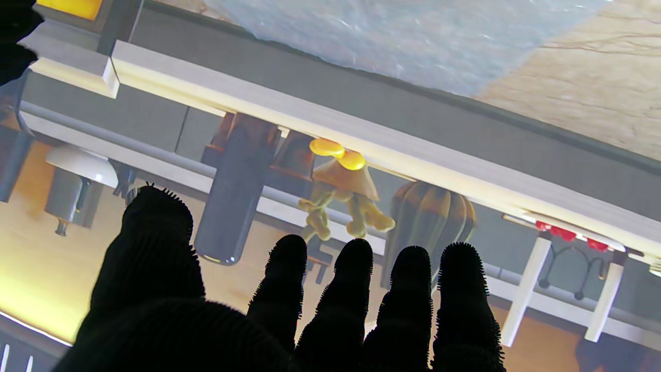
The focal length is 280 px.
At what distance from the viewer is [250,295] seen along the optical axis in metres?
0.482

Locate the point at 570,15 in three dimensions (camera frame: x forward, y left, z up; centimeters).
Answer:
(20.0, -17.9, 13.0)

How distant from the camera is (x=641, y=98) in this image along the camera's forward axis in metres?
0.278

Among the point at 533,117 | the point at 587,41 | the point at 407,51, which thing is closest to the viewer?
the point at 587,41

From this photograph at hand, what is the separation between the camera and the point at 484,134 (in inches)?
17.86

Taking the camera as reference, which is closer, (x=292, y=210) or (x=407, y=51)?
(x=407, y=51)

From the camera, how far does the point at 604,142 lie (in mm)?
432

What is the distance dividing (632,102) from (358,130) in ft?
1.047

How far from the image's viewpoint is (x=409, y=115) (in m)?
0.461

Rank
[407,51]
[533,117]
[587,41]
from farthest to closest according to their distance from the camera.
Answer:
[533,117] → [407,51] → [587,41]

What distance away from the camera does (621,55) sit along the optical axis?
0.223m

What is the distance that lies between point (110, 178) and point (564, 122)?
742 millimetres

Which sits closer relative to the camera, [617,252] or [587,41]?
[587,41]

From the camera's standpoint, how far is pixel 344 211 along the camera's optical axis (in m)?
0.465

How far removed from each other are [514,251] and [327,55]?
437mm

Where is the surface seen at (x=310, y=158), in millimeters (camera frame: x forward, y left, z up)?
(469, 21, 61)

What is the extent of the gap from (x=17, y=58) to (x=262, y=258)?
37.3cm

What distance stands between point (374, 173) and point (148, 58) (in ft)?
1.436

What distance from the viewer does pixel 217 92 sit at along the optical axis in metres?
0.479

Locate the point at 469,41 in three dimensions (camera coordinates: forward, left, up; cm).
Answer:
(28.0, -14.6, 15.4)

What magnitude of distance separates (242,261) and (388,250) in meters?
0.245

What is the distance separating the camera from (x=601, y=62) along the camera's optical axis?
0.790 feet
